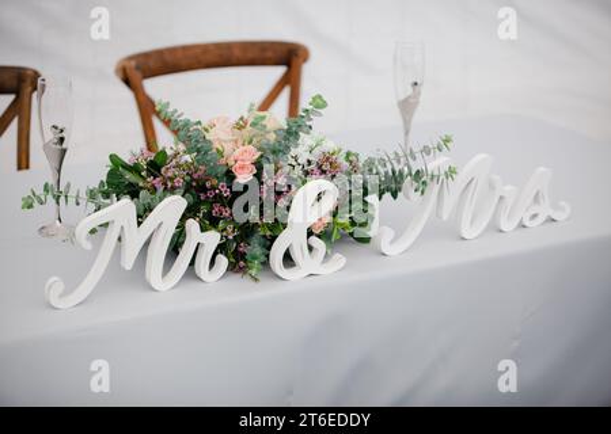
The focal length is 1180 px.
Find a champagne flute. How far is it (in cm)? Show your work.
Pixel: (54, 140)
Edges: (53, 76), (57, 238)
Apparent size = sqrt((57 - 53)^2 + (238 - 76)^2) = 162 px
Physical size ≈ 23.2 cm
Depth = focal length * physical size / apparent size = 1180 * 23.2 / 162 = 169.0 cm
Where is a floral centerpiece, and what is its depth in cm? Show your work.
Pixel: (254, 181)
Edges: (22, 201), (454, 172)
Apparent size = sqrt((454 - 22)^2 + (201 - 172)^2) = 433 px
Physical size ≈ 58.1 cm
Depth = focal length * physical size / apparent size = 1180 * 58.1 / 433 = 158.3 cm
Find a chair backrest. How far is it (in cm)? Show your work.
Pixel: (212, 60)
Edges: (122, 80), (306, 60)
Apparent size = sqrt((306 - 122)^2 + (80 - 60)^2) = 185 px
Physical size ≈ 41.5 cm
Depth = focal length * physical size / apparent size = 1180 * 41.5 / 185 = 264.7 cm
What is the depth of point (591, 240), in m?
1.732
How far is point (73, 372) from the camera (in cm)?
148.5
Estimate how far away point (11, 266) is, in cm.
163.3
